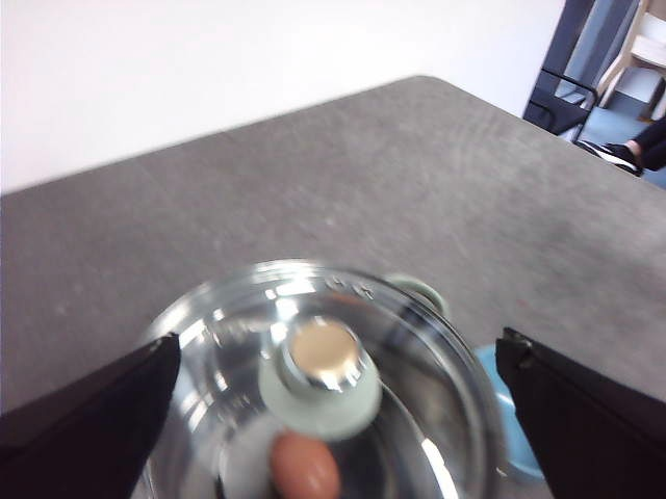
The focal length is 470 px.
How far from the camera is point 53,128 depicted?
0.612 m

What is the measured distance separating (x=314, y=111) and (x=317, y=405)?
0.717 m

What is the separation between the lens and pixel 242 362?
1.205 feet

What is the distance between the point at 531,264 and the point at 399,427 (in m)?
0.345

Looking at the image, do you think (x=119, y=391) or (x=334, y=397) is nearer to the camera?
(x=119, y=391)

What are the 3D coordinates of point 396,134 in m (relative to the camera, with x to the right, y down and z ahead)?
(0.102, -0.210, 0.855)

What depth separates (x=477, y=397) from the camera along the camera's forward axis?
32.3 cm

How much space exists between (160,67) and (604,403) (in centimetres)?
70.8

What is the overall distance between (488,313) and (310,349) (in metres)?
0.352

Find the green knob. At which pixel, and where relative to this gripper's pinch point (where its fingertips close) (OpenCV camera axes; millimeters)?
(318,373), offset (-12, 39, 119)

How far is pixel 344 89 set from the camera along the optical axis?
94.9 centimetres

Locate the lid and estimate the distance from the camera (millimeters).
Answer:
(416, 415), 378 millimeters

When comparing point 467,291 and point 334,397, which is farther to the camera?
point 467,291

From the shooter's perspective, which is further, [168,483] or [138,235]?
[138,235]

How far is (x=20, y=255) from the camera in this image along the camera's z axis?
0.539m

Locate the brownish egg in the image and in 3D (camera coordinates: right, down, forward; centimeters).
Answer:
(305, 469), at (-2.4, 14.8, 32.0)

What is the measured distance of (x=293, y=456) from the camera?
1.062ft

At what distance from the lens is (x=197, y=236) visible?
595mm

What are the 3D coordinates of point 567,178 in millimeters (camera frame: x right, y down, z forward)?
(387, -123, 809)

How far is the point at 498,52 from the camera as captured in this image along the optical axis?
1.281 metres
